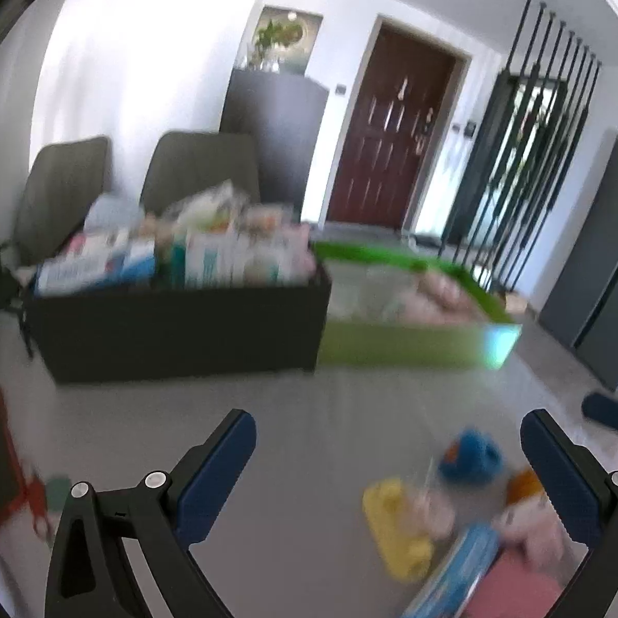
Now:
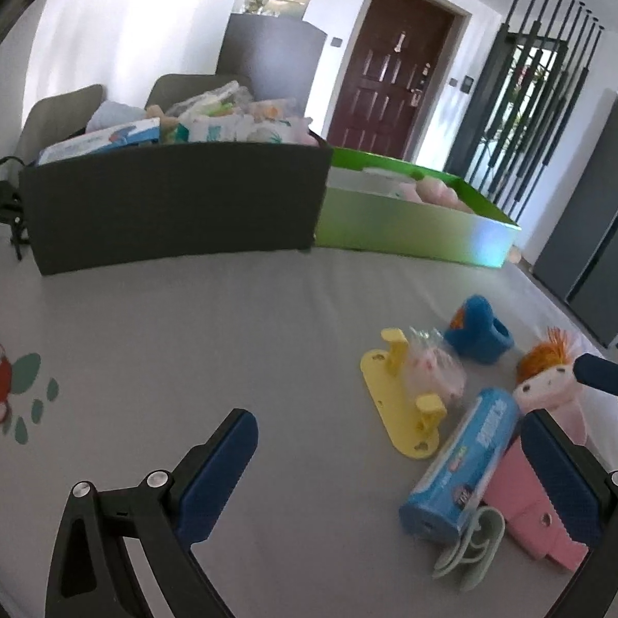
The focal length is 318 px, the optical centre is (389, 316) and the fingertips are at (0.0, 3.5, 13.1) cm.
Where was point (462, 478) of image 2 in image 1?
[444, 607]
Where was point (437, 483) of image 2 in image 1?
[423, 610]
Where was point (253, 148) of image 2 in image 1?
[250, 290]
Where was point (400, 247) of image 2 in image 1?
[403, 360]
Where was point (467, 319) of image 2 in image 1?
[460, 457]
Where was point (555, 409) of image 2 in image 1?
[533, 538]
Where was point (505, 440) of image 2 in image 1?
[485, 568]
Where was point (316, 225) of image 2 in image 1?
[319, 351]
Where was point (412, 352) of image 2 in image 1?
[407, 501]
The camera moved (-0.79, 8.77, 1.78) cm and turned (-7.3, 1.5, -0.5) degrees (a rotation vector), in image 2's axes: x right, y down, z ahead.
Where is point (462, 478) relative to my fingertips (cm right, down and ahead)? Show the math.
Same point in image 1: (444, 607)
Lens distortion: too large to triangulate
Estimated depth ≈ 14.7 cm
Right of the camera ≈ 3.8 cm
Down from the camera ≈ 8.4 cm
From the fingertips = (right, down, depth) - fingertips = (3.8, 8.4, 14.7) - (0.0, 3.5, 13.1) = (3.8, 4.9, 1.6) cm
Between the fingers? no
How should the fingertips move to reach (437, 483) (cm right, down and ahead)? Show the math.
Same point in image 1: (423, 610)
Lens distortion: too large to triangulate
Estimated depth ≈ 14.4 cm
Right of the camera ≈ 2.4 cm
Down from the camera ≈ 8.5 cm
From the fingertips = (right, down, depth) - fingertips = (2.4, 8.5, 14.4) - (0.0, 3.5, 13.1) = (2.4, 5.0, 1.3) cm
Between the fingers? no
